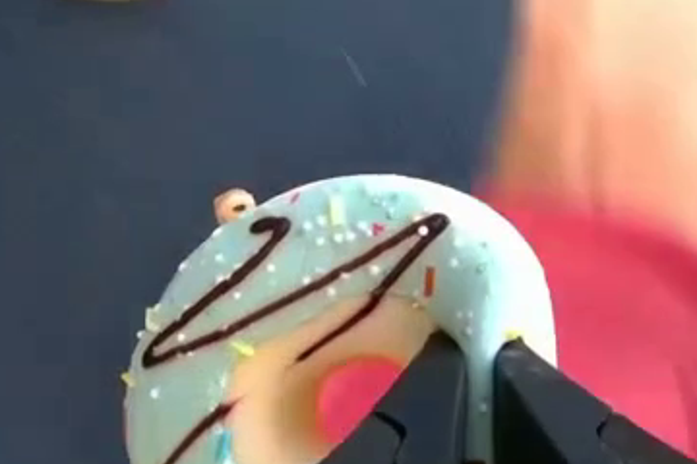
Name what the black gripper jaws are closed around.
The side of the donut
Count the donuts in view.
There is one donut.
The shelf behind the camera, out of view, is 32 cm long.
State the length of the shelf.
The shelf is 32 cm long.
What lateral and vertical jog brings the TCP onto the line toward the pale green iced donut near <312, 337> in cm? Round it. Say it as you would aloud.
Left: three centimetres / up: zero centimetres
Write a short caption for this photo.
Gripper holding an iced donut
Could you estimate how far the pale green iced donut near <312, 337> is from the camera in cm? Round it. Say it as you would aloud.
Eleven centimetres
